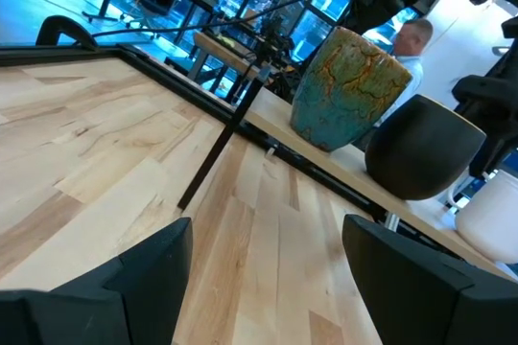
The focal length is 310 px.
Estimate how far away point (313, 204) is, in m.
0.637
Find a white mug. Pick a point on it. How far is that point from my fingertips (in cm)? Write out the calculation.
Where the fingertips would meet: pixel (267, 229), depth ≈ 11.0 cm
White mug: pixel (498, 219), depth ≈ 36.7 cm
Forward = object depth - fingertip depth = 36.7 - 11.0 = 25.7 cm
Right of the fingertips ≈ 30.1 cm
Down from the fingertips ≈ 3.4 cm
Total distance = √(forward² + right² + down²) = √(25.7² + 30.1² + 3.4²) = 39.7 cm
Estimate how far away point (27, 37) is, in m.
2.538
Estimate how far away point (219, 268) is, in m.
0.335
